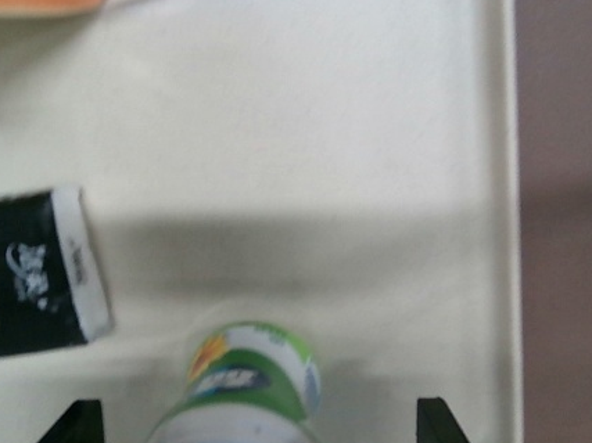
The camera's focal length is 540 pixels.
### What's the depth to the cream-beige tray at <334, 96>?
18.9 cm.

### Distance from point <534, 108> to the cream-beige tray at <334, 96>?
7.2 cm.

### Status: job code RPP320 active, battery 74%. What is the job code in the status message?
The job code is RPP320.

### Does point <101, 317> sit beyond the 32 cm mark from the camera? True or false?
False.

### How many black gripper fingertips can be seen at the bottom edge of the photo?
Two fingertips

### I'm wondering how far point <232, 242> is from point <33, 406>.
10.5 cm.

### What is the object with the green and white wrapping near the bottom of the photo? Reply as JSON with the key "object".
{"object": "a rounded container with a printed label"}

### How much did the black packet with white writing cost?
I can't tell from the photo what the black packet cost.

